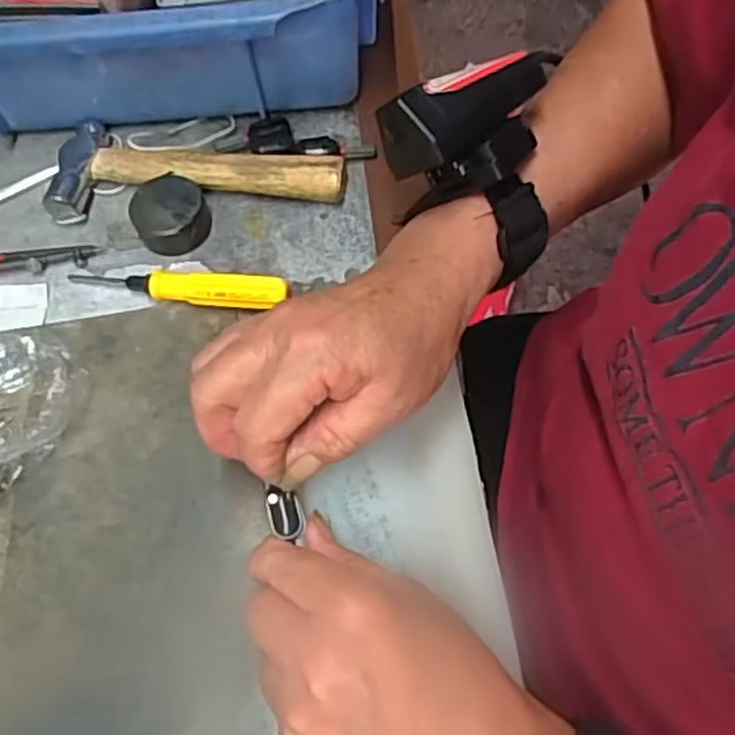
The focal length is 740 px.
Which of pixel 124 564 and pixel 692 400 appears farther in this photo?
pixel 124 564

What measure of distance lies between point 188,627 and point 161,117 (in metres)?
0.280

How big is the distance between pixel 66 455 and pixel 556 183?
0.828 feet

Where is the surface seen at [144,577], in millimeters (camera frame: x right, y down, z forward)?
(-96, 90, 318)

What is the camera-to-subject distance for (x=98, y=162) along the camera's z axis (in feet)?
1.320

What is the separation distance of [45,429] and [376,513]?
0.499ft

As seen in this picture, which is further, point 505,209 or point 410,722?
point 505,209

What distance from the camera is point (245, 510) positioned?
1.070 ft

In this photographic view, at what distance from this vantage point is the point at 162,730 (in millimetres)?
290

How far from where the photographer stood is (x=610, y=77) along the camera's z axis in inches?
12.47

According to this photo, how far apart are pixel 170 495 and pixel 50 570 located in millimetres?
59

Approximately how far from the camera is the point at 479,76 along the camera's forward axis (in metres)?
0.291

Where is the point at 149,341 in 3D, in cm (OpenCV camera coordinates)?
(-10.9, -1.3, 36.9)

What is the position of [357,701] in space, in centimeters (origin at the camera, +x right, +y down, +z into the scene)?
(-0.3, 10.7, 23.6)

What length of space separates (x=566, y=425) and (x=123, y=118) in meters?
0.297

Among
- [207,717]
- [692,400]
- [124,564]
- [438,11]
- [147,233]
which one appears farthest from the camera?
[438,11]

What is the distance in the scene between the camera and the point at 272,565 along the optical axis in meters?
0.275

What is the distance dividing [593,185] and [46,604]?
0.973 ft

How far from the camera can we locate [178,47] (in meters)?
0.368

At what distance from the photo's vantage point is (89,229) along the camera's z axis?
400 mm

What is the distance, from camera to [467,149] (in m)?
0.288

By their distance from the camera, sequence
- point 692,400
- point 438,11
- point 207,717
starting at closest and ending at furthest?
point 692,400 → point 207,717 → point 438,11
